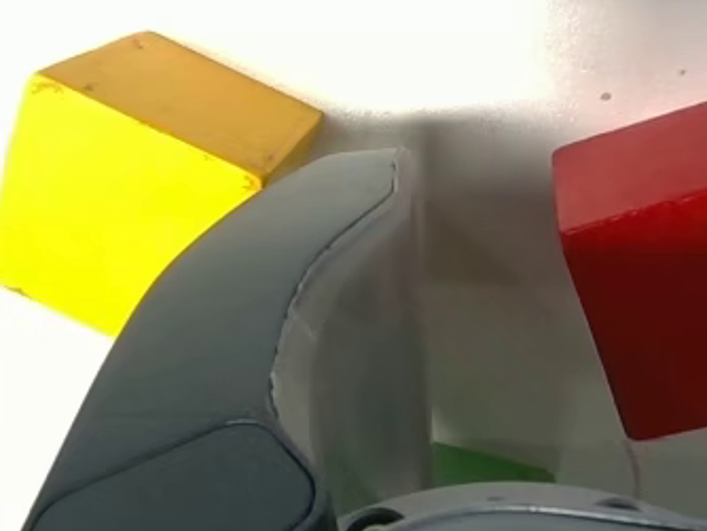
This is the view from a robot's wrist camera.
* **pixel [159, 174] camera distance:** 13.1cm.
* **the yellow cube at [136, 172] depth:** 13.2cm.
* **pixel [627, 138] to the green cube at [485, 462] straight line:** 8.3cm.
* **the green cube at [485, 462] depth (from camera):** 18.9cm.
* **closest to lens, pixel [578, 269] or pixel [631, 127]:** Pixel [578, 269].
